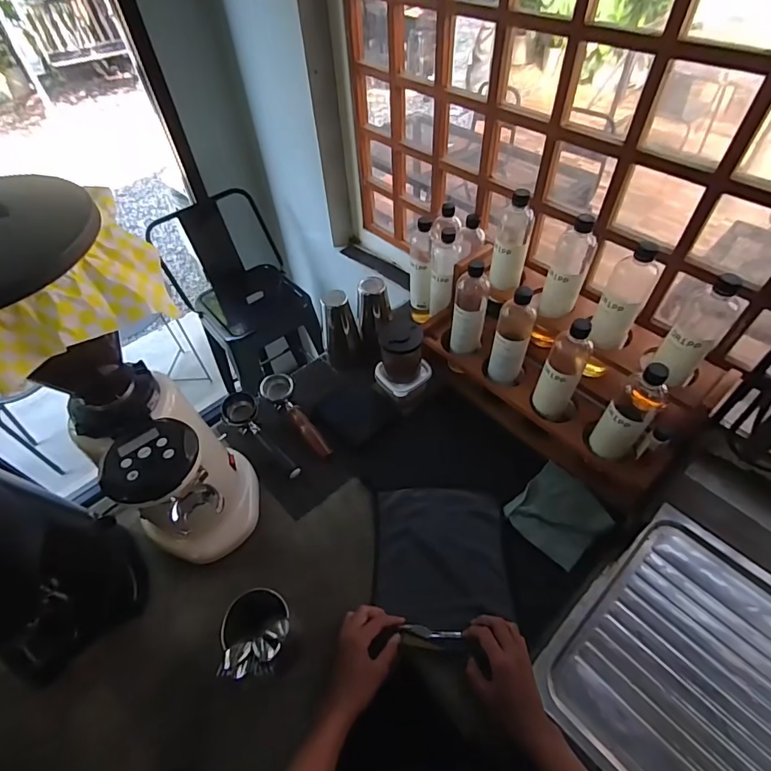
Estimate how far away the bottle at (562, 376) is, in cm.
78.1
